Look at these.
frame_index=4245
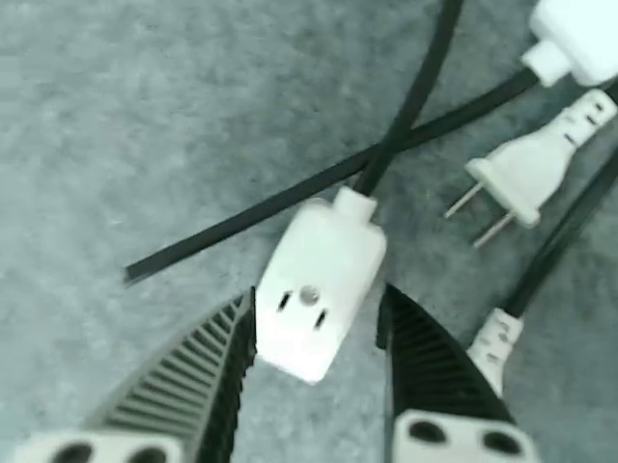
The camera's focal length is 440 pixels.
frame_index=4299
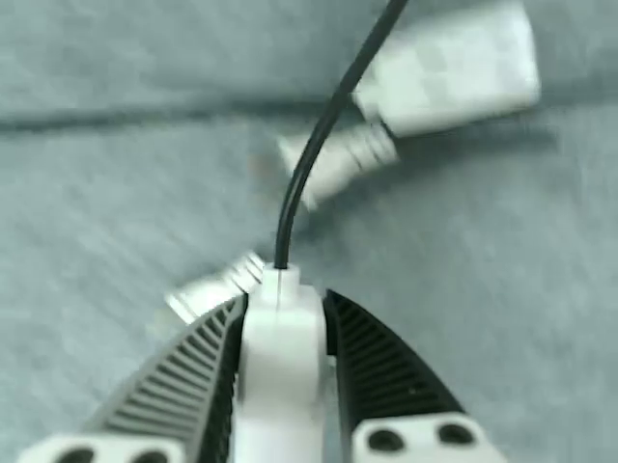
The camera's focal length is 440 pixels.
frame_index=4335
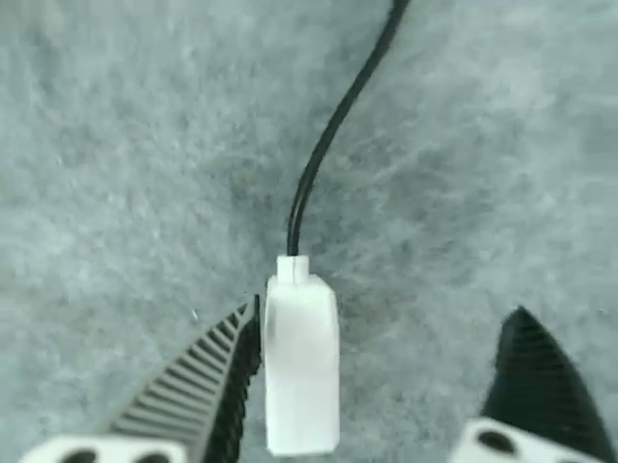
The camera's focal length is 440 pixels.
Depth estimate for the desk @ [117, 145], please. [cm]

12.2 centimeters

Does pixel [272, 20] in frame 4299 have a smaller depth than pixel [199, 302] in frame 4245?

yes

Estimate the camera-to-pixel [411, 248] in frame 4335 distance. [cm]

13.8 centimeters

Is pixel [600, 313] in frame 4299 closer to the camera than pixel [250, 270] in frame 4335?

no

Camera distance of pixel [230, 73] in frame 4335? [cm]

12.0 centimeters

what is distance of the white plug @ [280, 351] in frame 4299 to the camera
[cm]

10.9 centimeters

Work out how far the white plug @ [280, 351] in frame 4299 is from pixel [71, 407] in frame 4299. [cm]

13.2 centimeters

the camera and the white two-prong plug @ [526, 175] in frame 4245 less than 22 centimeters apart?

yes

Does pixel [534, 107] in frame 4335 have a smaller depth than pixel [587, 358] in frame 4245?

yes

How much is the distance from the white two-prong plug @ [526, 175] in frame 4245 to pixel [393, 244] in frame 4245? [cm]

4.9 centimeters

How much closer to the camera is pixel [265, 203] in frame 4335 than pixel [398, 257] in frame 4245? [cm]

3.0 centimeters

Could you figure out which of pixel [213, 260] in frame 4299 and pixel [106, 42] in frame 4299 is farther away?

pixel [213, 260] in frame 4299

